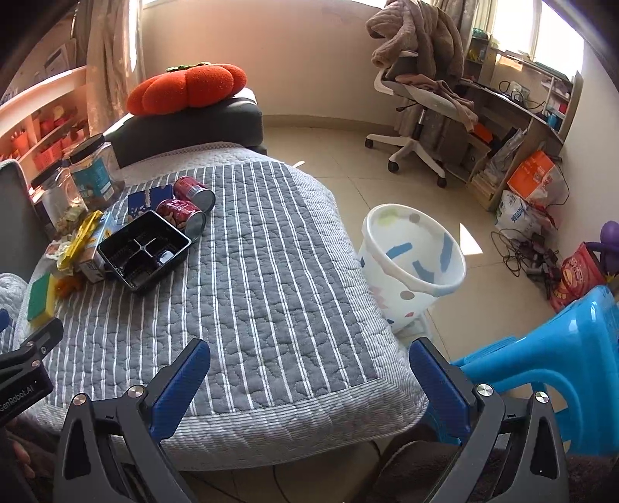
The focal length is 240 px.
Compute the depth of the white bin at (412, 263) in camera coordinates.

453 mm

Distance of pixel (468, 186) relative to the white bin at (412, 263)?

1160 mm

Find the real distance, not the image one, between pixel (342, 226) and pixel (353, 295).

133 mm

Distance of pixel (342, 226) from the lens?

387 mm

Is pixel (360, 404) more than 160 mm from where the picture was taken?

yep

I'm wondering how far pixel (318, 129) is from pixel (183, 113).

1052 mm

